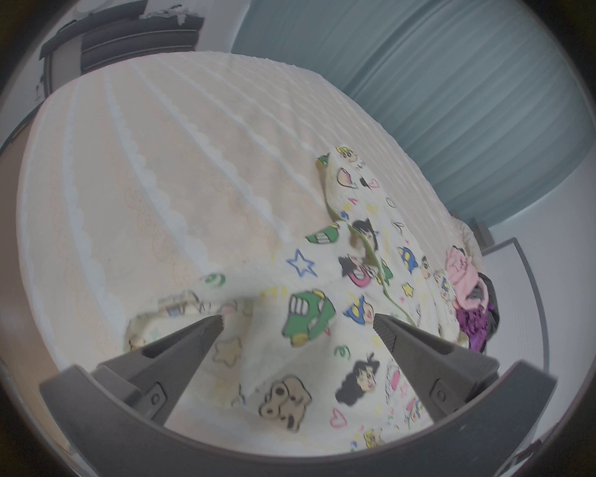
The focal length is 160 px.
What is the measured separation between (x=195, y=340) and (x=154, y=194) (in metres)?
0.127

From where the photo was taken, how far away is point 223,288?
106mm

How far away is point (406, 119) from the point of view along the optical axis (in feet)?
3.047

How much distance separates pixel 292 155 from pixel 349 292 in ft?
0.646

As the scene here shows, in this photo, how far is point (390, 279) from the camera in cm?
20.1

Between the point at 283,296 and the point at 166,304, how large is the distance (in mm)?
83

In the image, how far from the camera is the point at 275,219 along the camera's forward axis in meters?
0.161

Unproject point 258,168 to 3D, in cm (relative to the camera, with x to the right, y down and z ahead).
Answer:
(-4.6, -8.4, 18.0)

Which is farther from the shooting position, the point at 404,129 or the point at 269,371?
the point at 404,129

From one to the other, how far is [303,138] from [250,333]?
0.293m

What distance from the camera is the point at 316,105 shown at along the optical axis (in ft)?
1.283

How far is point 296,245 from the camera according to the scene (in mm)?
151

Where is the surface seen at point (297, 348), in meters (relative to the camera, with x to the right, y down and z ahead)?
(0.000, 0.082, 0.107)

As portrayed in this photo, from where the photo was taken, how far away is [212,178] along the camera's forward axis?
0.477 ft

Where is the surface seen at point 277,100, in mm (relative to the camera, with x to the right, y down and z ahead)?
(-45, -306, 288)

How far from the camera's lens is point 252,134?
201 mm

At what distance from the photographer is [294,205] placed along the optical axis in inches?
7.12

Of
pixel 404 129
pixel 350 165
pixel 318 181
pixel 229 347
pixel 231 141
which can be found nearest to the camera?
pixel 229 347

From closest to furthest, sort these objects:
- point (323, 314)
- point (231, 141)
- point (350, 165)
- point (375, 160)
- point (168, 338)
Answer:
point (168, 338) → point (323, 314) → point (231, 141) → point (350, 165) → point (375, 160)

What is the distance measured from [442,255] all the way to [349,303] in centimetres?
49.5

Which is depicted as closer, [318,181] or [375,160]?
[318,181]

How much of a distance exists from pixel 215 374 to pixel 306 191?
201mm

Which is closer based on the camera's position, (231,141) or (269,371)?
(269,371)
